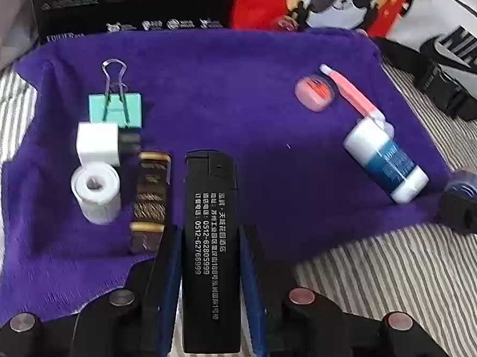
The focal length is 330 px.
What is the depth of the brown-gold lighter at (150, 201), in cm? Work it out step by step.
Physical size ~ 2.2 cm
Endpoints: (134, 200), (168, 203)
Size in the image = sqrt((168 - 134)**2 + (203 - 200)**2) = 34 px
Distance = focal length * physical size / size in the image = 330 * 2.2 / 34 = 21.4 cm
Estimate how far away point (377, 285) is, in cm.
20.7
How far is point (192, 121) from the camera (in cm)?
26.9
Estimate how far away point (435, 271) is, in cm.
21.6
